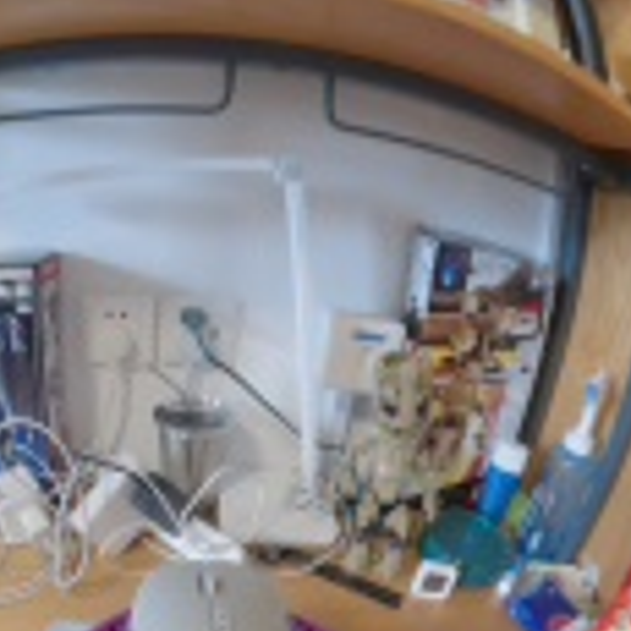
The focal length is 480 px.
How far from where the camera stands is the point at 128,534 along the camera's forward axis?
0.452m

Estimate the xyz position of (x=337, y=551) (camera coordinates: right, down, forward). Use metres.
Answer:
(0.035, 0.272, 0.519)

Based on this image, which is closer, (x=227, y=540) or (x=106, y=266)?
(x=227, y=540)

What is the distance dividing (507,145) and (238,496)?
0.610m

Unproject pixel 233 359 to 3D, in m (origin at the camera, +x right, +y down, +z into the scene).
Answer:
(-0.102, 0.054, 0.593)

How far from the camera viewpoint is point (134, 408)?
0.571 meters

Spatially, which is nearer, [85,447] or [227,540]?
[227,540]

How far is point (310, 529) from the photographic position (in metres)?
0.536

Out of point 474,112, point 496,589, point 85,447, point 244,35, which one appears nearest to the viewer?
point 244,35

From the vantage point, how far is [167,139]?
0.514 m

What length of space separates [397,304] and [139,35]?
0.437m

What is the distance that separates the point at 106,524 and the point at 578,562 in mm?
626

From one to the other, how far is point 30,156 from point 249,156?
25.7cm

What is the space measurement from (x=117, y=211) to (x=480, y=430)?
0.537m

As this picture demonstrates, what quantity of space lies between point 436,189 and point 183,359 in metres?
0.393

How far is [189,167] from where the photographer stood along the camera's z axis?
18.29 inches

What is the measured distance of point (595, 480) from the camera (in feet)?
1.709

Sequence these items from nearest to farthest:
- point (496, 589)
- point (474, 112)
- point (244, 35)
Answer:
point (244, 35)
point (474, 112)
point (496, 589)

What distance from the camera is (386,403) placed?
0.530 m

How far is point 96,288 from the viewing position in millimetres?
533

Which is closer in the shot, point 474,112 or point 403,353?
point 474,112

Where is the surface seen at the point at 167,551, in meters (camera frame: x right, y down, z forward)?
(-0.162, 0.263, 0.474)

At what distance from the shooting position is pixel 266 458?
63.2cm
